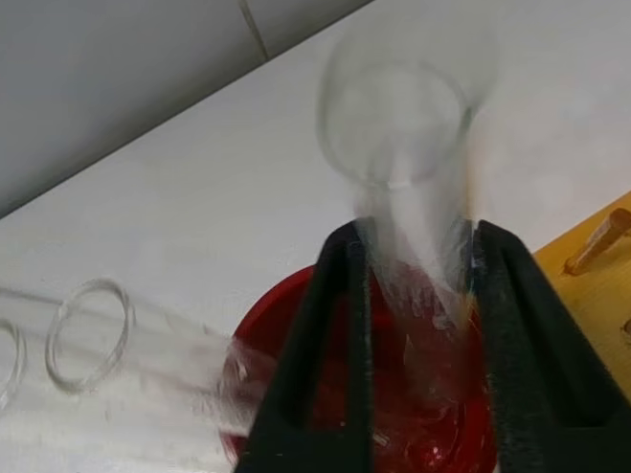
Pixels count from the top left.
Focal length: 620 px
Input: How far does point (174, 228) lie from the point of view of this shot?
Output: 11.7 in
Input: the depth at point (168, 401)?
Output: 10.7 in
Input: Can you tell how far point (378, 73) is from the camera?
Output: 12.1 in
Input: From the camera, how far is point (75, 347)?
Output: 11.3 in
